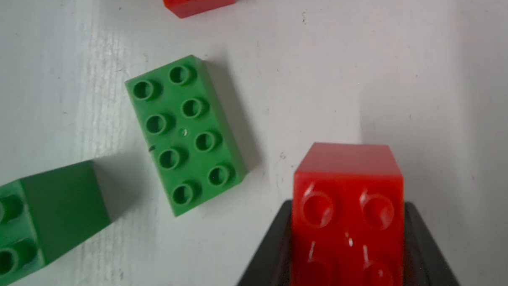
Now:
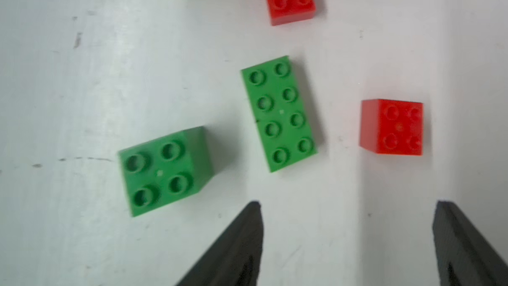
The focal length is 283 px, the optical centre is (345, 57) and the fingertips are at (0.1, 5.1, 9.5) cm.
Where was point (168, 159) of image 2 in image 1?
out of view
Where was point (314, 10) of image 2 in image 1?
out of view
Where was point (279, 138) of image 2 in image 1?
[184, 169]
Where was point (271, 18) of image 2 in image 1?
[168, 7]
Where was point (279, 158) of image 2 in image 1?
[184, 197]
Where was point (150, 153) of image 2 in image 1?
out of view
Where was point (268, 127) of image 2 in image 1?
[166, 155]
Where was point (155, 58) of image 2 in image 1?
[17, 78]
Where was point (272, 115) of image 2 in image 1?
[172, 138]
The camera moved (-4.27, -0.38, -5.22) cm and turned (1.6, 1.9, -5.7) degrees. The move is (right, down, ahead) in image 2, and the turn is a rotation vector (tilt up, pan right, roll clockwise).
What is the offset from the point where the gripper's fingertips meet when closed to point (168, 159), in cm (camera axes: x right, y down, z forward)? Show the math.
Same point in image 1: out of view, so can't triangulate
Depth ≈ 14.5 cm
Right of the camera ≈ -9.1 cm
Down from the camera ≈ 4.9 cm
From the fingertips = (right, down, depth) - fingertips = (-9.1, 4.9, 14.5) - (0.1, 5.1, 9.5) = (-9.2, -0.2, 5.0) cm
If I closed now, would that point be between the fingertips? no
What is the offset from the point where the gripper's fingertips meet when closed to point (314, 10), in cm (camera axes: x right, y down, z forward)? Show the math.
Same point in image 1: out of view, so can't triangulate
Depth ≈ 20.1 cm
Right of the camera ≈ -2.2 cm
Down from the camera ≈ -3.1 cm
From the fingertips = (right, down, depth) - fingertips = (-2.2, -3.1, 20.1) - (0.1, 5.1, 9.5) = (-2.3, -8.2, 10.6) cm
If I closed now, would that point be between the fingertips? no
